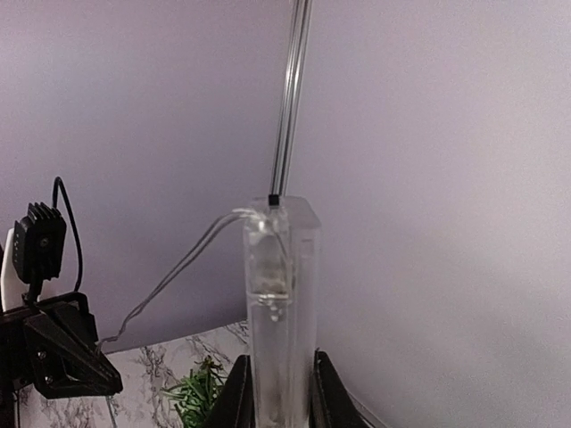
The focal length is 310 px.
Q: For this image, determine the depth of the surface at column 481, row 313. Use centimetres. Tell me briefly.
A: 39.8cm from the camera.
Q: Tell me: the surface at column 70, row 312 or the surface at column 495, row 65, which is nearer the camera? Tell me briefly.
A: Should be the surface at column 70, row 312.
Q: Give the depth of the surface at column 15, row 218 relative to the camera. Use centimetres. Tell me briefly.
A: Depth: 45.5cm.
Q: Does the surface at column 133, row 94 lie beyond 30cm of the camera? (Y/N)
A: Y
Q: The surface at column 13, row 168 is how far from the camera in centimetres? Answer in a sentence.
A: It's roughly 42.8cm from the lens.
